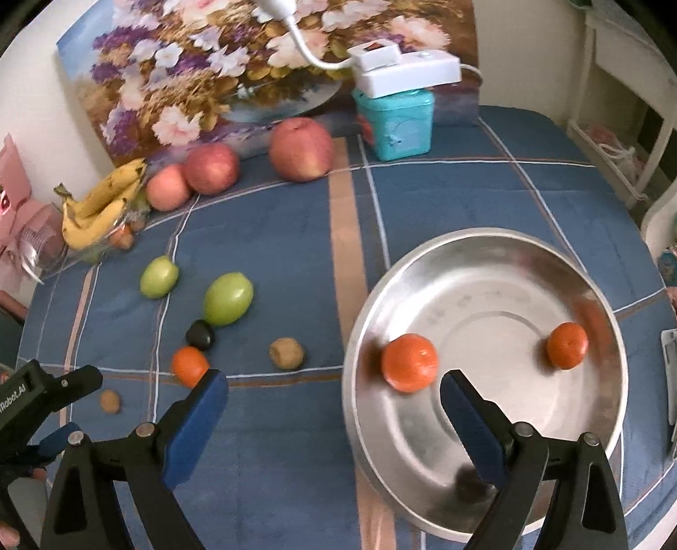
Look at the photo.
whether the spot at pixel column 445, row 165 is farther from the viewer than the spot at pixel column 179, row 331
Yes or no? Yes
How far does the camera sit from the spot at pixel column 219, row 270? No need to be exact. 10 inches
What's the depth of the spot at pixel column 547, row 366 in this frame? No need to be exact. 7 inches
I'd like the distance from the camera to the spot at pixel column 433, row 470. No need to be exact. 6 inches
How distant is the spot at pixel column 179, row 331 from the spot at pixel column 445, row 165? No need to be exact. 14 inches
Verify: the spot at pixel column 328, row 442 has smaller depth from the camera than the spot at pixel column 388, row 224. Yes or no? Yes
